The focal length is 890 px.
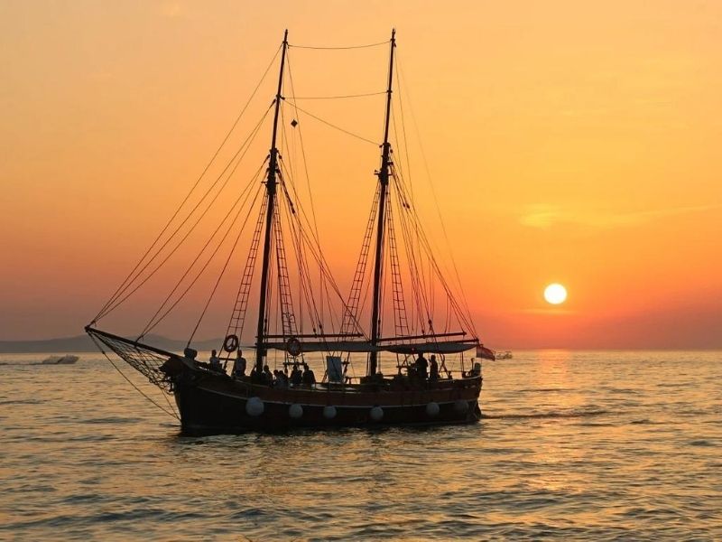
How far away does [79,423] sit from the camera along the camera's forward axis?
6619 centimetres

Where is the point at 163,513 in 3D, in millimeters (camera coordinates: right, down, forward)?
(-6570, 8073, 29500)

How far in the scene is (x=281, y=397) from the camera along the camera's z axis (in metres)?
50.6

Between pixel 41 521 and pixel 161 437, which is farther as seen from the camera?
pixel 161 437

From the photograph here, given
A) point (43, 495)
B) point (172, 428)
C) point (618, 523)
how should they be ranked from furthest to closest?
point (172, 428), point (43, 495), point (618, 523)

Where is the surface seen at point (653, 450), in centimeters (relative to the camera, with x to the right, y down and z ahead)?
(1567, 958, 4738)

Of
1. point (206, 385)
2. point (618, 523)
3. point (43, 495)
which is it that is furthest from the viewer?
point (206, 385)

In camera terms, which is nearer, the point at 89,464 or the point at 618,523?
the point at 618,523

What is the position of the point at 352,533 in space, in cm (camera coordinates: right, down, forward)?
(-26, 793, 2677)

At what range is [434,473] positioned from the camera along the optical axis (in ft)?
125

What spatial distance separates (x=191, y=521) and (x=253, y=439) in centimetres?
2050

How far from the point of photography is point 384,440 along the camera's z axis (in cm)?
4966

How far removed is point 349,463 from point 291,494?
8.14 meters

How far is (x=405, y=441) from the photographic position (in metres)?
49.5

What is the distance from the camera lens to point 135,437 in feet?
178

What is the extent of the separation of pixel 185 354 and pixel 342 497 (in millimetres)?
19834

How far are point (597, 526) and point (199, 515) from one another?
505 inches

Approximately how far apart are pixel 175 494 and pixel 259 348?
21.6 meters

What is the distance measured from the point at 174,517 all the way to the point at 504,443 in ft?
86.0

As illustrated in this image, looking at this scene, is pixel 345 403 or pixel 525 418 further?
pixel 525 418

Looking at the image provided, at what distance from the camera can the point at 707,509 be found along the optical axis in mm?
30359

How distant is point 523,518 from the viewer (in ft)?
95.9

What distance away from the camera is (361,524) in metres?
28.0
